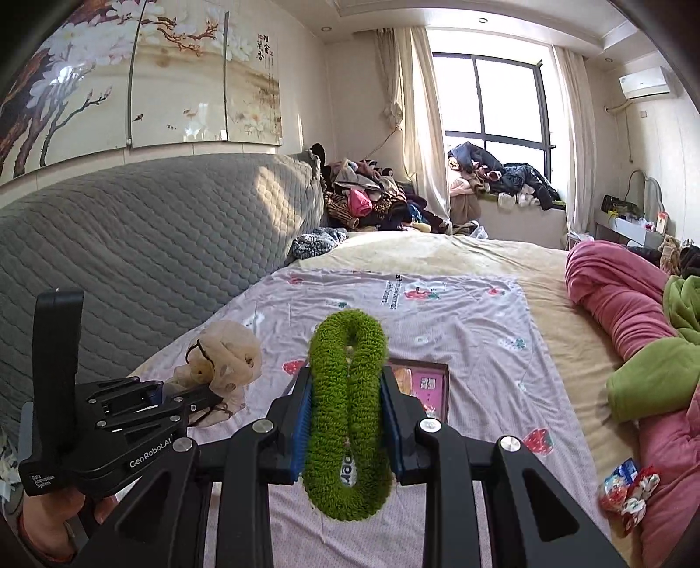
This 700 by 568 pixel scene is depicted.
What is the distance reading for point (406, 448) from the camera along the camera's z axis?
2.67 inches

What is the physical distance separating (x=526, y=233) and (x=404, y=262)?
208.4 centimetres

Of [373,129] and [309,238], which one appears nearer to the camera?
[309,238]

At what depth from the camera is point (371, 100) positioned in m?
2.202

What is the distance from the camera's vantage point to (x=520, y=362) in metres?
0.522

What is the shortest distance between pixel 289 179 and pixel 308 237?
392 mm

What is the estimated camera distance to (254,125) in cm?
132.4

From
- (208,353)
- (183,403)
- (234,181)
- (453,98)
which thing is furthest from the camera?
(453,98)

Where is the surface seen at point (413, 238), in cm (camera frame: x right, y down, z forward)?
(40.1, -40.9, 156.5)

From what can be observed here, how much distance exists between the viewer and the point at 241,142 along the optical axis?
1.259 metres

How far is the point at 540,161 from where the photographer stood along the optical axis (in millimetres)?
2388

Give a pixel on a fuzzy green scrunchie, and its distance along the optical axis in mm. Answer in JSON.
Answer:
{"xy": [347, 393], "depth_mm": 101}

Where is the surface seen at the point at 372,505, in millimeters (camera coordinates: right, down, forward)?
(10, 75, 81)

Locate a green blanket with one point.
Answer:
[652, 380]

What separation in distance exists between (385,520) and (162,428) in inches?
12.45

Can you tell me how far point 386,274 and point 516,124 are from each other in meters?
3.198

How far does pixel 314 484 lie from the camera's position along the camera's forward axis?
0.083m

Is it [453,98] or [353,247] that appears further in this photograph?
[453,98]

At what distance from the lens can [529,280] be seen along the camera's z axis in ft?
3.034
